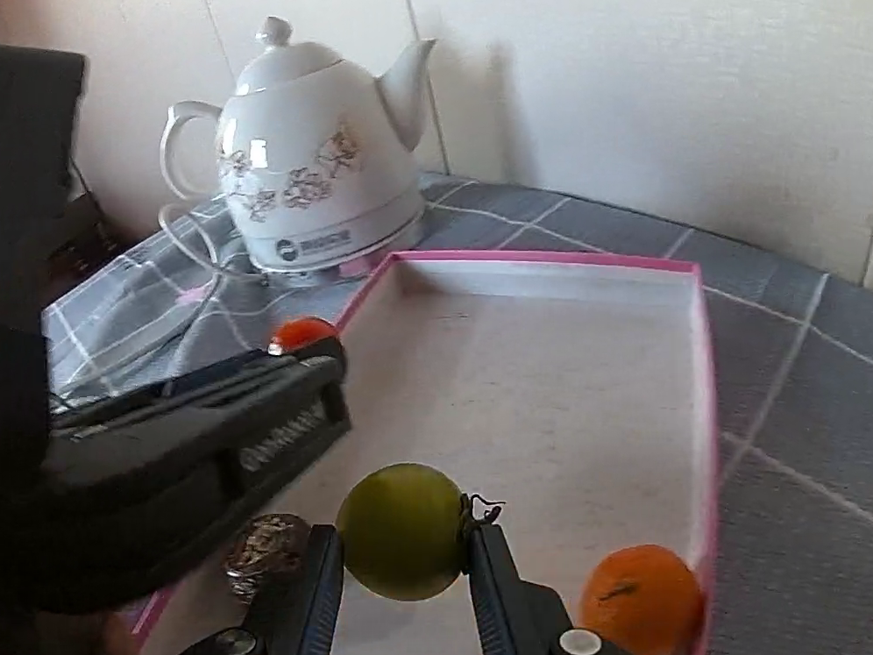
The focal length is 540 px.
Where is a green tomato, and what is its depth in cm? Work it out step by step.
Pixel: (399, 522)
Edges: (396, 464), (403, 600)
Span in the image = sqrt((403 - 396)^2 + (600 - 464)^2) = 136 px
Real span: about 3.0 cm
Depth = focal length * real span / span in the image = 540 * 3.0 / 136 = 11.9 cm
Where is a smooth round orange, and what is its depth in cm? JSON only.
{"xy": [642, 601], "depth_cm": 14.1}
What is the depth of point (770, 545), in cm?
17.2
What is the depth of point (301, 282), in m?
0.40
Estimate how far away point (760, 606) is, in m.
0.16
